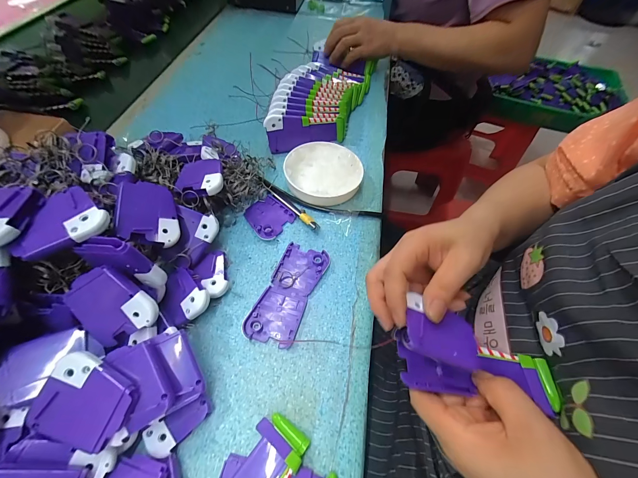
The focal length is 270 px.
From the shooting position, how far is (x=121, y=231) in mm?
239

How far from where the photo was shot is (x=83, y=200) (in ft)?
0.73

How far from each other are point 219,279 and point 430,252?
21.0cm

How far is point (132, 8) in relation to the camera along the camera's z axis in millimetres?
571

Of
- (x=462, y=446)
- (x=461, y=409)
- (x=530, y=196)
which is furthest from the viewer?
(x=530, y=196)

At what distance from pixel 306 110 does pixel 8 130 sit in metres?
0.37

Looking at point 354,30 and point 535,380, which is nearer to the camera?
point 535,380

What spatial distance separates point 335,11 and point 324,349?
0.85 meters

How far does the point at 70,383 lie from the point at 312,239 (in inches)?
9.60

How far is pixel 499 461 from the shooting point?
166 millimetres

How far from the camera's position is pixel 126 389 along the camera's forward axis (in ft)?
0.65

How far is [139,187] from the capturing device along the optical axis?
0.855 ft

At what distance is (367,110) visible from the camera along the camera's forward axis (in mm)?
498

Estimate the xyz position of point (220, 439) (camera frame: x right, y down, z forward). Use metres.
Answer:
(-0.083, 0.169, 0.229)

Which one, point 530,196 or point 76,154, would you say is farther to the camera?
point 530,196

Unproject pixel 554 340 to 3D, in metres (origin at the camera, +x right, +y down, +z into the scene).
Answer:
(0.187, 0.081, 0.215)

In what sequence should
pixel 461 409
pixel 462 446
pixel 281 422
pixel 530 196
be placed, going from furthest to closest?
pixel 530 196 → pixel 281 422 → pixel 461 409 → pixel 462 446

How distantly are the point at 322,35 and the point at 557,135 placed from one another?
92.8cm

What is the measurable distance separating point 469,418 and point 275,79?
1.957 feet

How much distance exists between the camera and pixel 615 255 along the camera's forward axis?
18.5 centimetres

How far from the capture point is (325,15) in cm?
71.8

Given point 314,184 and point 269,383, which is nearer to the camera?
point 269,383

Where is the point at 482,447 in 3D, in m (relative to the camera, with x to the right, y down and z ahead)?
(0.103, 0.132, 0.172)
